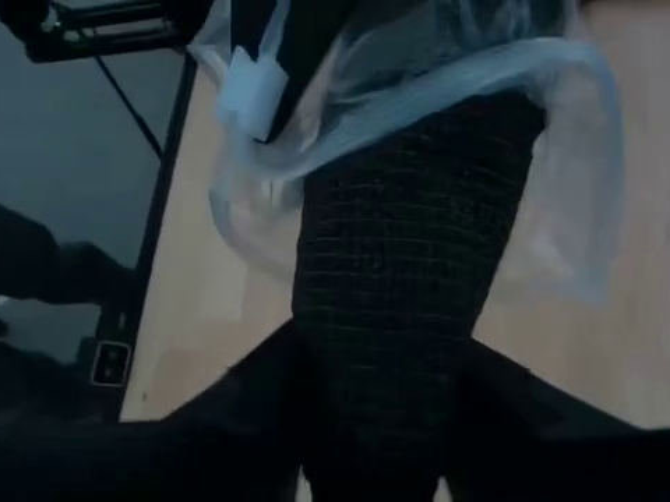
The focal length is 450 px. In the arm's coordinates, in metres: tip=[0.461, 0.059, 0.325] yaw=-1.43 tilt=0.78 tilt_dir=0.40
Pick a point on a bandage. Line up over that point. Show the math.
Bandage: at (408, 239)
Going straight down, the gripper lands at: (364, 329)
Error right in the image ≈ 0.013 m
Error up in the image ≈ 0.009 m
Image right, in the arm's axes = (cos(yaw), sin(yaw)) = (cos(-1.43), sin(-1.43)) = (0.140, -0.990)
Image up, in the arm's axes = (-sin(yaw), cos(yaw)) = (0.990, 0.140)
Move = error right × image right + error up × image up = 0.013 × (0.140, -0.990) + 0.009 × (0.990, 0.140) = (0.011, -0.012) m
New position = tip + move = (0.461, 0.059) + (0.011, -0.012) = (0.472, 0.047) m
Distance to move = √(0.011² + (-0.012)²) = 0.016 m
Lined up already (within 0.02 m)? 0.016 < 0.02, so yes
